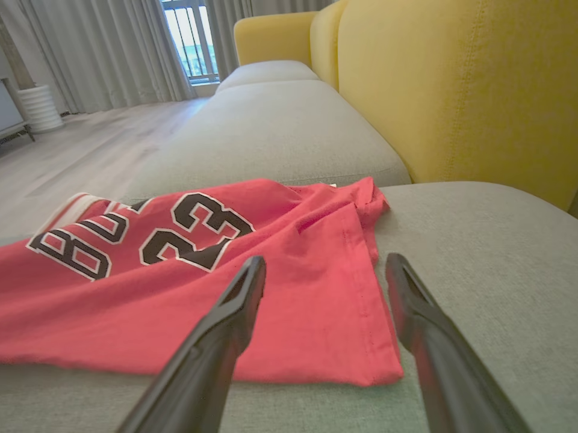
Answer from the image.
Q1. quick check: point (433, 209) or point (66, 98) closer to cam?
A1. point (433, 209)

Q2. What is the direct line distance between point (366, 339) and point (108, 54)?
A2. 3.95 m

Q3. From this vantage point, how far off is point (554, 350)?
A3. 0.16 m

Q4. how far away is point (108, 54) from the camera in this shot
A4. 3.23 m

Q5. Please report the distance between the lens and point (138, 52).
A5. 3.24 m

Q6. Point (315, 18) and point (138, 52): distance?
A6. 2.02 m

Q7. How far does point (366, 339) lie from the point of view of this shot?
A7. 0.18 m

